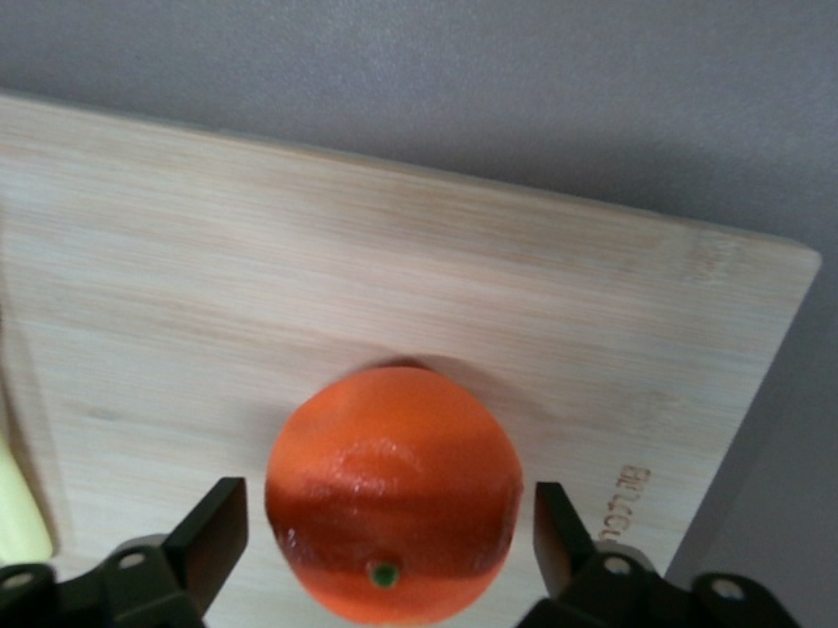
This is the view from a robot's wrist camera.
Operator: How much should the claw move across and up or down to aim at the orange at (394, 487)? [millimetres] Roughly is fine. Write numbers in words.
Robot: Right: three millimetres, up: twenty-four millimetres.
